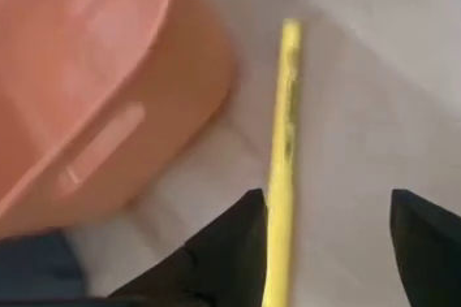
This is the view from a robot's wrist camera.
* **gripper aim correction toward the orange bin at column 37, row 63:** Left: 0.161 m and up: 0.008 m
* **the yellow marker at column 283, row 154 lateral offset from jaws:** Left: 0.012 m
